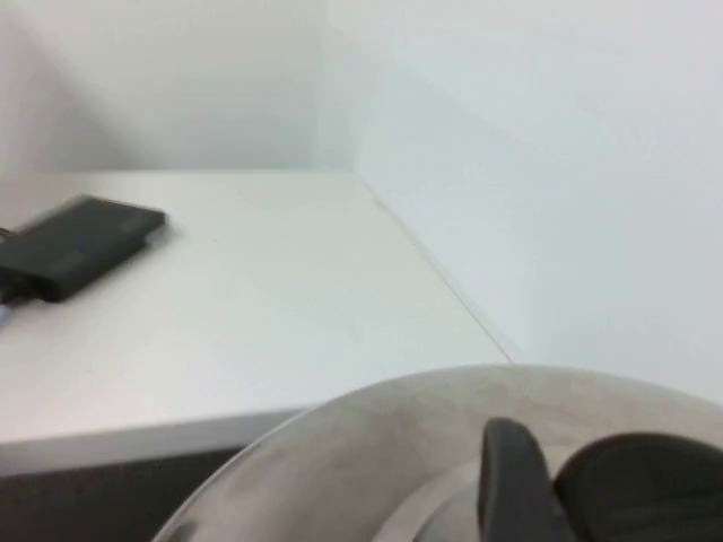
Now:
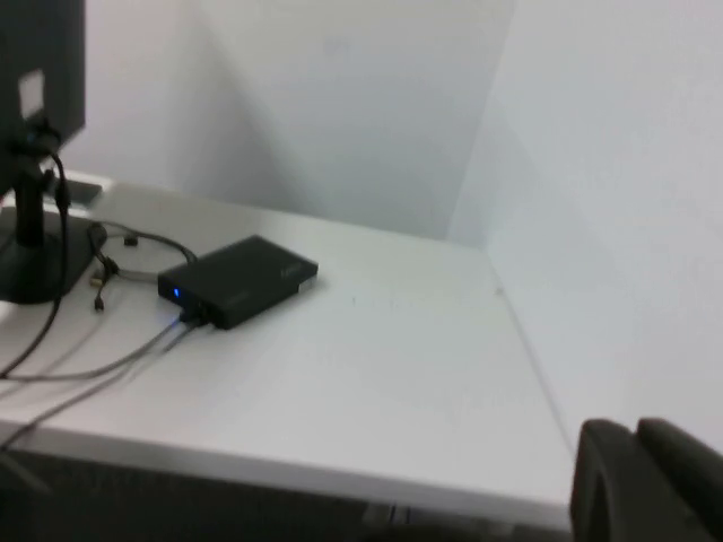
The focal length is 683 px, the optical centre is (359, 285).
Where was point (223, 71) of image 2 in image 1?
[6, 22]
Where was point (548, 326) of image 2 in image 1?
[433, 221]
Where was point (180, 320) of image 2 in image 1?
[1, 303]
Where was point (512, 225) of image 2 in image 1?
[373, 130]
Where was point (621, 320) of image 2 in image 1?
[507, 180]
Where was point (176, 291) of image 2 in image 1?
out of view
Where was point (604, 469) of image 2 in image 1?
on the gripper
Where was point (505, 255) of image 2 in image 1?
[374, 165]
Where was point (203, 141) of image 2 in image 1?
[4, 110]
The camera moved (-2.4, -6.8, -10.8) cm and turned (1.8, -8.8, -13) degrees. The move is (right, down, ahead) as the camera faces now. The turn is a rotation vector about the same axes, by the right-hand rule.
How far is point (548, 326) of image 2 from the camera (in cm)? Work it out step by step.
Same point in image 1: (433, 221)
Lens distortion: small
Corrected for the turn = (433, 221) rotated by (-1.8, 8.8, 13) degrees = (551, 272)
Parallax in y = 272 - 326 = -54 px
Pixels from centre = 272 - 285 = -13 px
Depth = (focal length × move down - pixels from centre × move ahead) / parallax = (683 × (-6.8) - (-13) × (-10.8)) / (-54) = (-4644.4 - 140.4) / (-54) = -4784.8 / (-54) = 88.6 cm
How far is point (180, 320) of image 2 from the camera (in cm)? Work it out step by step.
Same point in image 1: (1, 303)
Lens distortion: small
Corrected for the turn = (1, 303) rotated by (-1.8, 8.8, 13) degrees = (127, 258)
Parallax in y = 258 - 320 = -62 px
Pixels from centre = 258 - 285 = -27 px
Depth = (focal length × move down - pixels from centre × move ahead) / parallax = (683 × (-6.8) - (-27) × (-10.8)) / (-62) = (-4644.4 - 291.6) / (-62) = -4936 / (-62) = 79.6 cm
